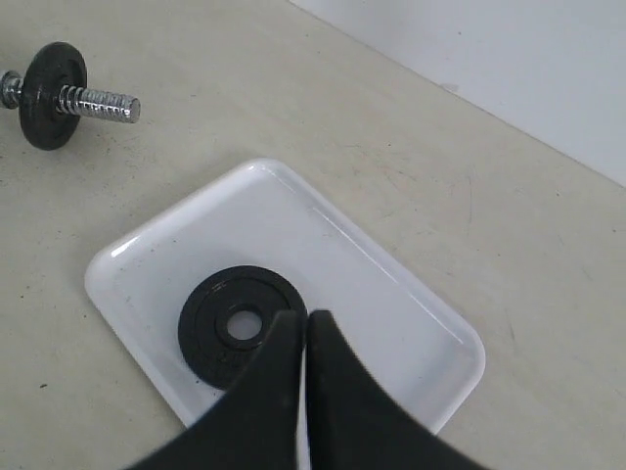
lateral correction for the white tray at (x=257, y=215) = left
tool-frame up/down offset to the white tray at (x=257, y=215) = down by 7.6 cm
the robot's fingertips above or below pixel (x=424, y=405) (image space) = above
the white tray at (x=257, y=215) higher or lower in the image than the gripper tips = higher
